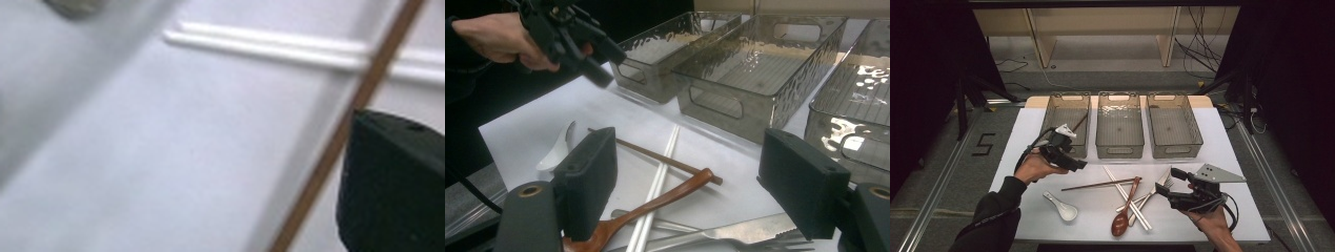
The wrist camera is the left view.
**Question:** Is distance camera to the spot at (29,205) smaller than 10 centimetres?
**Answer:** Nope.

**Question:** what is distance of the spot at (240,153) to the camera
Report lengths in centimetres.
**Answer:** 20.5 centimetres.

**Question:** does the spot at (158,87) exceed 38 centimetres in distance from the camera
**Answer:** Nope.

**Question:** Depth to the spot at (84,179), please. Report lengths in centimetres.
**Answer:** 18.7 centimetres.

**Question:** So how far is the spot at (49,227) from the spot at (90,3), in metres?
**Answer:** 0.081 metres.

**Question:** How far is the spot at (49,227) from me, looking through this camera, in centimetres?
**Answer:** 18.0 centimetres.

